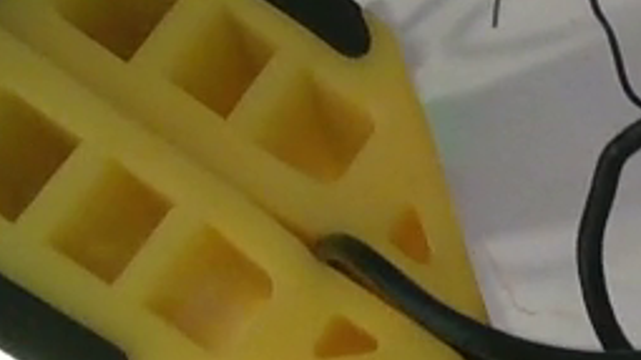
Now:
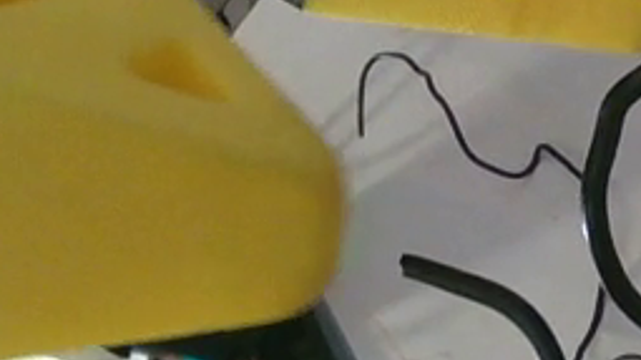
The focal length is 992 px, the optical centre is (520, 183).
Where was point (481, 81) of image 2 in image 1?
out of view
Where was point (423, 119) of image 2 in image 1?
[569, 15]
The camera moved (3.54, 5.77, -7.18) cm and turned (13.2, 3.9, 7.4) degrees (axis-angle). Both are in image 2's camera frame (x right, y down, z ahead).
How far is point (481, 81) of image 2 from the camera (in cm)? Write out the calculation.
In image 1: out of view, so can't triangulate
Depth by eye: about 46.5 cm
